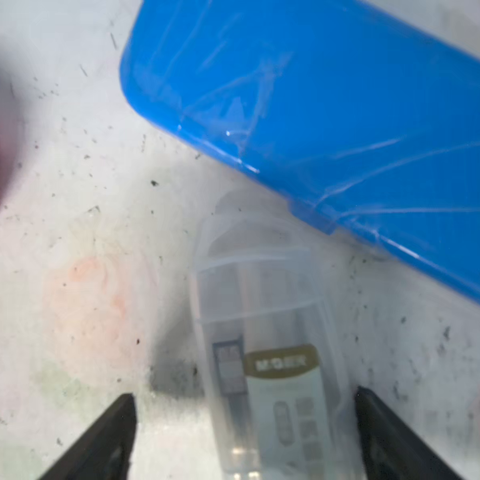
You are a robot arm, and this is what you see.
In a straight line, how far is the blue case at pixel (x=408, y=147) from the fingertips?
9.2 centimetres.
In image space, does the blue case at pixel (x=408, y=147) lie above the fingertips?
Yes.
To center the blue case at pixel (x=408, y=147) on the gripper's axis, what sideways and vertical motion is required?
Right by 4.7 centimetres, then up by 7.8 centimetres.
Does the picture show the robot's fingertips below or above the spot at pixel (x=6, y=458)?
Above.
